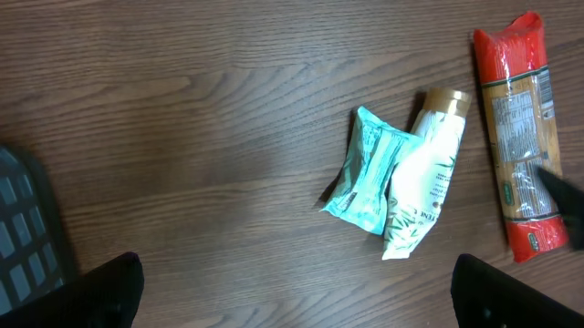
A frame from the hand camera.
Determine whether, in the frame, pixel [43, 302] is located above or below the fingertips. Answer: Below.
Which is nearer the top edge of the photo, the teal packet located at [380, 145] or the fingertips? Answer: The teal packet located at [380, 145].
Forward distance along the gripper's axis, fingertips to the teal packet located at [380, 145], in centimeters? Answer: 22.9 cm.
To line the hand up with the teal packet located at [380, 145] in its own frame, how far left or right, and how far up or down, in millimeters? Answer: Right 95 mm, down 51 mm.
